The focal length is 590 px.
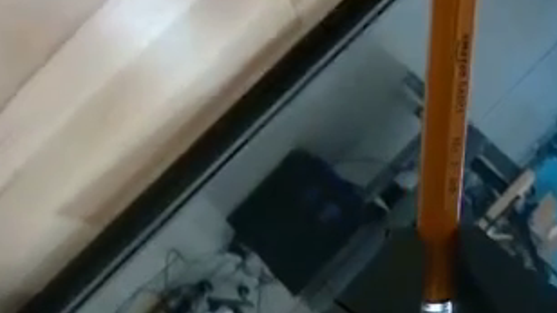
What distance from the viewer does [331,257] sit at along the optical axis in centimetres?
237.2

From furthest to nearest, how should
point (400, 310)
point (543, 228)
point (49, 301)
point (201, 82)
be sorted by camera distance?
point (543, 228), point (49, 301), point (201, 82), point (400, 310)

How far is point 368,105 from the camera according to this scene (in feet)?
9.25

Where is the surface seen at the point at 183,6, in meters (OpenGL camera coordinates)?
(-0.042, 0.070, -0.287)

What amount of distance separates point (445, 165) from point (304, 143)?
2.56 m

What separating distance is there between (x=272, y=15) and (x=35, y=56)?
12.9 cm

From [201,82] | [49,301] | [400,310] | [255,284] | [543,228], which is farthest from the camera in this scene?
[543,228]

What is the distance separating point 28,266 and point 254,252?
2.22m

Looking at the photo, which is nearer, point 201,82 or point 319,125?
point 201,82

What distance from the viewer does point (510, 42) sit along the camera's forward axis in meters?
3.58

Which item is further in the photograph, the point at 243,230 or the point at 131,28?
the point at 243,230

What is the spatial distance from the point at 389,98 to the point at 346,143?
0.32m

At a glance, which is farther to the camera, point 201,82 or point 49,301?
point 49,301

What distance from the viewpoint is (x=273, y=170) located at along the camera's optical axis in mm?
2605

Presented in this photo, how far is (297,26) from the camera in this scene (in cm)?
36.2

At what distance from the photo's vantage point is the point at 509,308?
6.9cm

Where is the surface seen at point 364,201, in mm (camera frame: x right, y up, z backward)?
(362, -188, -2437)

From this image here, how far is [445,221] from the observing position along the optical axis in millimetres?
94

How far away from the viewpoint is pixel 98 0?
0.25m

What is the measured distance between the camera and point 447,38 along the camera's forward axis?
0.09 metres

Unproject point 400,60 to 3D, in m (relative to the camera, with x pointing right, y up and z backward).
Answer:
(0.576, 0.452, -2.720)

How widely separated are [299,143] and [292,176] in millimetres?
152

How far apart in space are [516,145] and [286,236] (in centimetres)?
188.5
